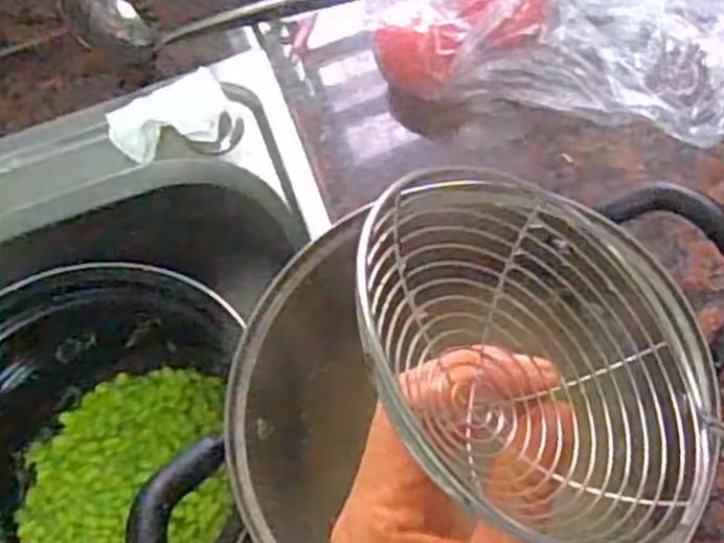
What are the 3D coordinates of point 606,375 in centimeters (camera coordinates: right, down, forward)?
(7.2, 3.0, 23.4)

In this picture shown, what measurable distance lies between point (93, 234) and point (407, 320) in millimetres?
546

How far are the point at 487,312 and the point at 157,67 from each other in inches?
18.72

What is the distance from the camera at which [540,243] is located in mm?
240

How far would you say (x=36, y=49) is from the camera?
2.105 ft

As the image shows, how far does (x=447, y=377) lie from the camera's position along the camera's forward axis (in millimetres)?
221

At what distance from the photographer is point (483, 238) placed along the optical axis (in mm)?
237

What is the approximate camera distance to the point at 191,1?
2.130 ft

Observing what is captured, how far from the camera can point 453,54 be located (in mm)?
528

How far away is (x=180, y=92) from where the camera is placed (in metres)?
0.603

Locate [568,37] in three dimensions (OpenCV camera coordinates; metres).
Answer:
(0.138, -0.156, 0.538)

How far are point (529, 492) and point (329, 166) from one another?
39.2cm

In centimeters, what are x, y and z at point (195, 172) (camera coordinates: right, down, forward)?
(-10.9, -6.8, 60.2)

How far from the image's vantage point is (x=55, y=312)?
633mm

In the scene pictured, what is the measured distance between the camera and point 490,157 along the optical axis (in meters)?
0.553
